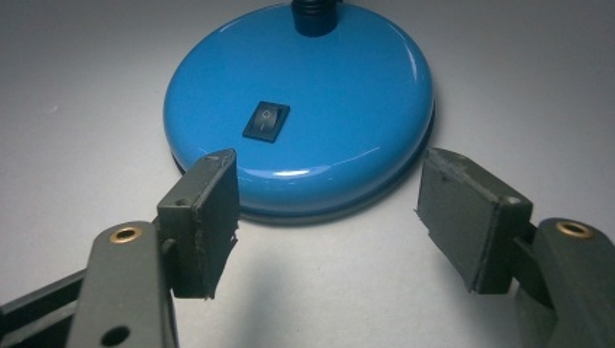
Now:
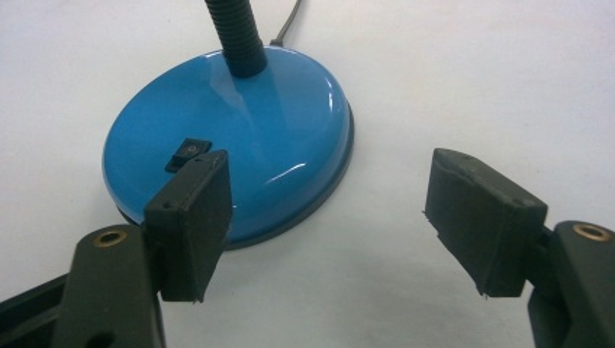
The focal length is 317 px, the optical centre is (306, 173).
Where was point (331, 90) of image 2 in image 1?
[412, 62]
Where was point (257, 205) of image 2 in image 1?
[341, 178]
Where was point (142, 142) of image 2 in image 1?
[210, 100]
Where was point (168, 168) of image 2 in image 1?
[246, 134]
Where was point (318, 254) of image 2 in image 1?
[397, 232]
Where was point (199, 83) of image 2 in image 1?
[265, 39]
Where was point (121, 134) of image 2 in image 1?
[184, 88]
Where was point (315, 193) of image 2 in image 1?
[395, 170]
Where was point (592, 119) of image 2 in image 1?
out of view
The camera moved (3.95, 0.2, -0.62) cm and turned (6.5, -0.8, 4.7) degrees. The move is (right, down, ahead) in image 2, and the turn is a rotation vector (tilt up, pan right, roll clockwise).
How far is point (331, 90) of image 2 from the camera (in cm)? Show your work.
Same point in image 1: (412, 62)
Lens distortion: small
Without the rotation = (412, 62) rotated by (-6.5, 0.8, -4.7) degrees = (406, 92)
Disparity in x = 406 − 331 = 75 px
Pixels from centre = 406 − 306 = 100 px
Depth = (focal length × move right − pixels from centre × move ahead) ÷ disparity = (317 × 3.95 − 100 × (-0.62)) ÷ 75 = (1252.15 − (-62)) ÷ 75 = 1314.15 ÷ 75 = 17.5 cm
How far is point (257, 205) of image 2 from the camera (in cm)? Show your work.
Same point in image 1: (341, 178)
Lens distortion: small
Without the rotation = (341, 178) rotated by (-6.5, 0.8, -4.7) degrees = (348, 211)
Disparity in x = 348 − 257 = 91 px
Pixels from centre = 348 − 306 = 42 px
Depth = (focal length × move right − pixels from centre × move ahead) ÷ disparity = (317 × 3.95 − 42 × (-0.62)) ÷ 91 = (1252.15 − (-26.04)) ÷ 91 = 1278.19 ÷ 91 = 14.0 cm
